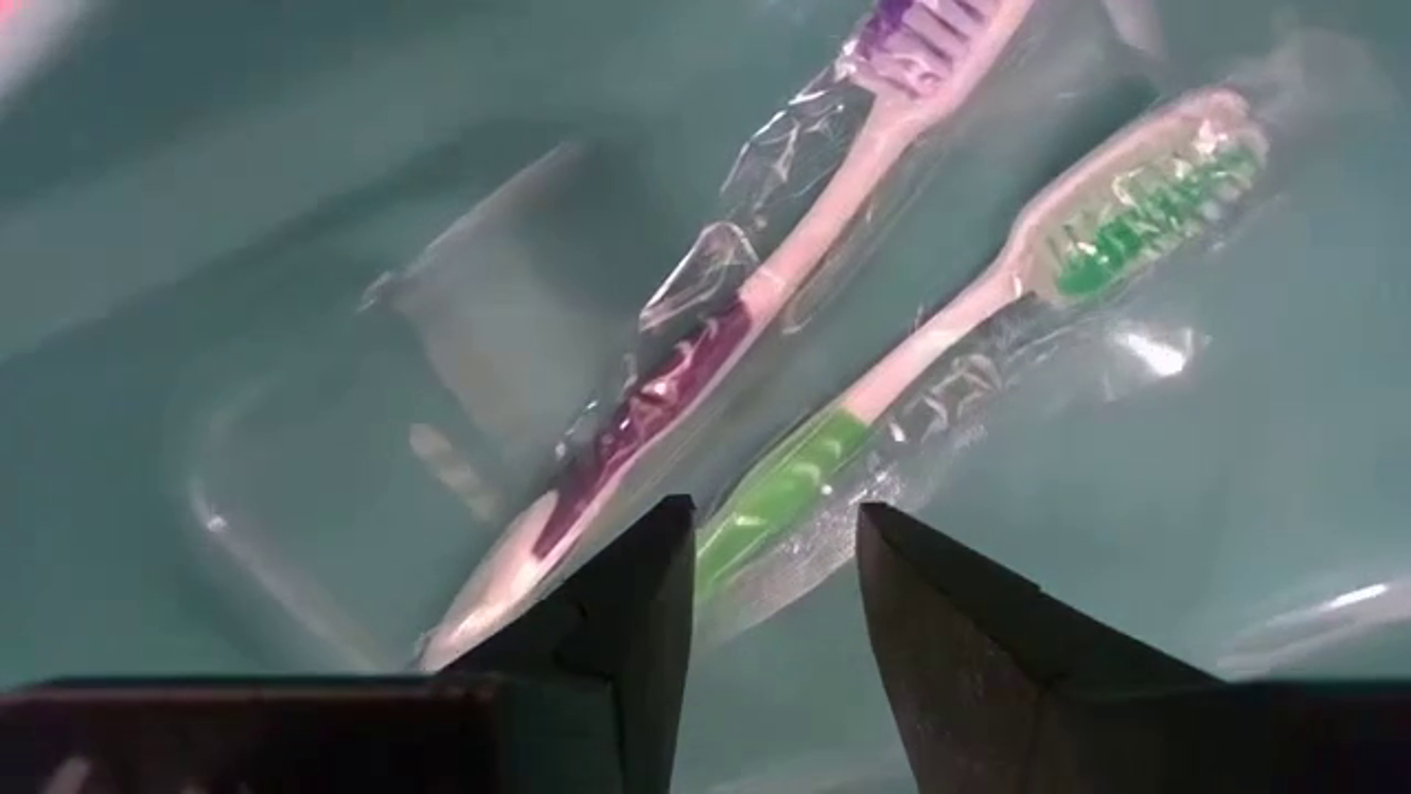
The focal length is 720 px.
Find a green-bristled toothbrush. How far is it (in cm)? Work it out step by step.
Position in the image: (1162, 177)
Endpoints: (721, 507), (1249, 116)
Apparent size = sqrt((1249 - 721)**2 + (507 - 116)**2) = 657 px
Physical size ~ 9.8 cm
Distance = focal length * physical size / apparent size = 720 * 9.8 / 657 = 10.7 cm
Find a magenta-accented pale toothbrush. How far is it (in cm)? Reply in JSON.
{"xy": [922, 51], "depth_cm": 9.4}
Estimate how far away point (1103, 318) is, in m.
0.112
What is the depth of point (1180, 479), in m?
0.124
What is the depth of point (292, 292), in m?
0.120
